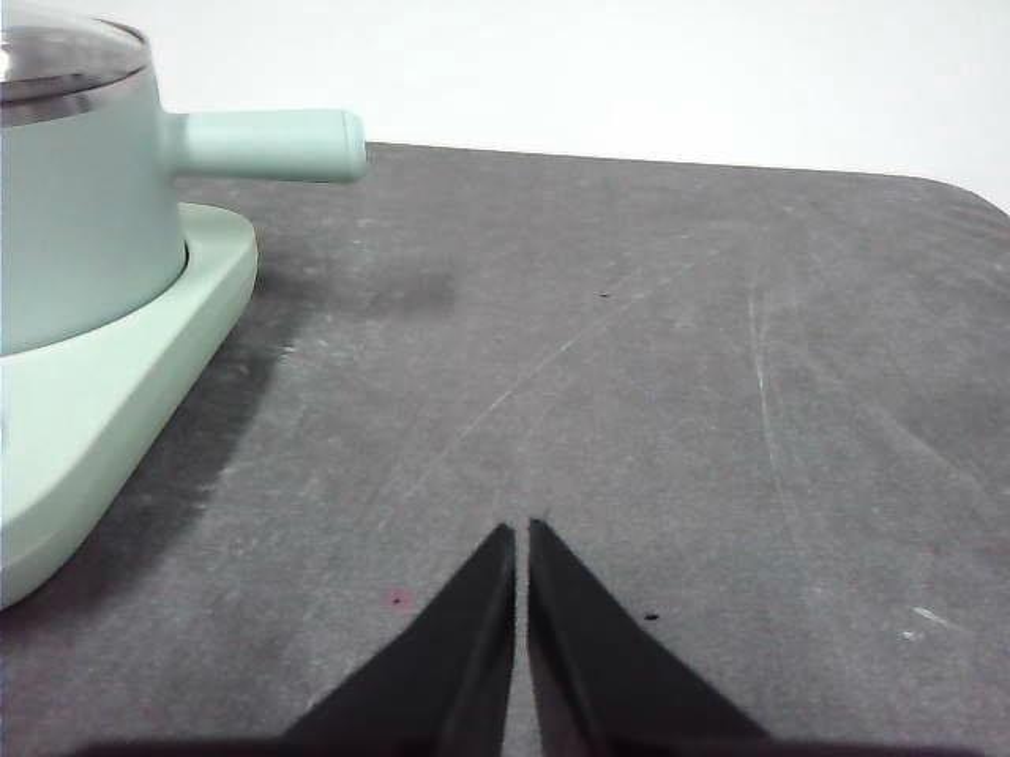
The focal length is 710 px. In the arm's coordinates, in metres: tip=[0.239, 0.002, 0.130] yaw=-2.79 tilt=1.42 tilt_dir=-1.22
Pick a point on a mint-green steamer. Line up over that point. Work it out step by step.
Mint-green steamer: pixel (71, 204)
Going straight down, the gripper lands: below the picture
Offset right in the picture ≈ -0.159 m
Offset up in the picture ≈ 0.159 m
Picture right, in the arm's axes = (cos(yaw), sin(yaw)) = (cos(-2.79), sin(-2.79)) = (-0.939, -0.344)
Picture up, in the arm's axes = (-sin(yaw), cos(yaw)) = (0.344, -0.939)
Move = offset right × picture right + offset up × picture up = -0.159 × (-0.939, -0.344) + 0.159 × (0.344, -0.939) = (0.204, -0.095) m
Target = tip + move = (0.239, 0.002) + (0.204, -0.095) = (0.443, -0.093) m
Distance to move = √(0.204² + (-0.095)²) = 0.225 m
Already lined up (within 0.02 m)? 0.225 ≥ 0.02, so no
